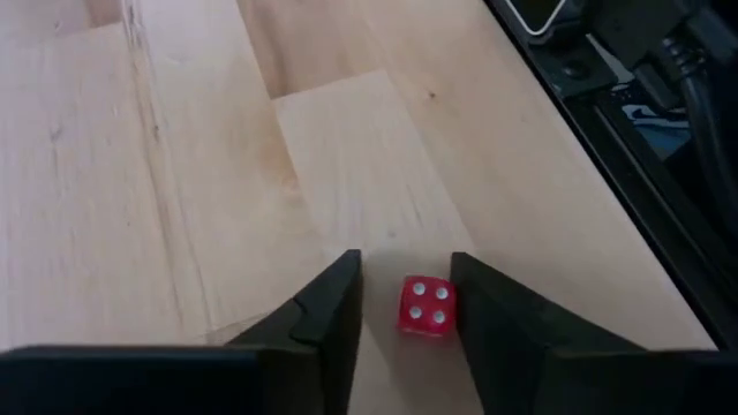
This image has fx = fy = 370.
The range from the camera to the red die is 0.098m.
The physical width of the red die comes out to 0.015m.
